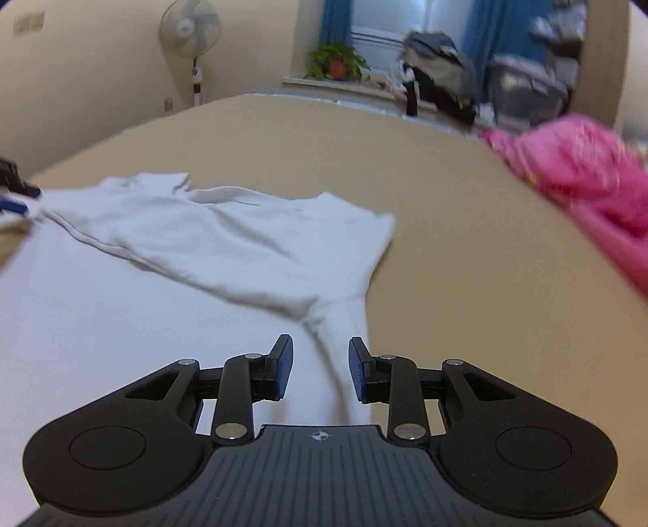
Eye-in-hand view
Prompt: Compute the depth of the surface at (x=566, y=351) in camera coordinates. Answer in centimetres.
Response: I'd say 25.8 cm.

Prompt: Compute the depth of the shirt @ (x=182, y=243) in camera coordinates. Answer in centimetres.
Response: I'd say 27.5 cm.

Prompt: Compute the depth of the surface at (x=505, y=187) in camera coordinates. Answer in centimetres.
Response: I'd say 67.9 cm.

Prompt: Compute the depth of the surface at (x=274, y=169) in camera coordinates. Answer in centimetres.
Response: I'd say 51.6 cm.

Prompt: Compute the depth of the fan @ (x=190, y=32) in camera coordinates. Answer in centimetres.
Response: I'd say 131.3 cm.

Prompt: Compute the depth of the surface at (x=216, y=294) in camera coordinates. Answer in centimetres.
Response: I'd say 25.9 cm.

